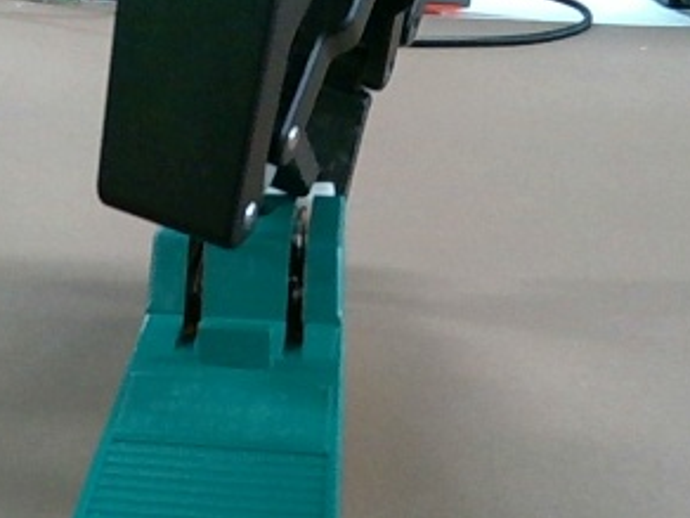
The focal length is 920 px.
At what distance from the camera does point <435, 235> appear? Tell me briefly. From where the picture was taken, point <435, 235> is about 31 cm away.
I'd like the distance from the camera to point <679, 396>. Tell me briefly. From where the picture was taken, point <679, 396> is about 23 cm away.
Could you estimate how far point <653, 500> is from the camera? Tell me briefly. The range from the camera to point <653, 500> is 20 cm.
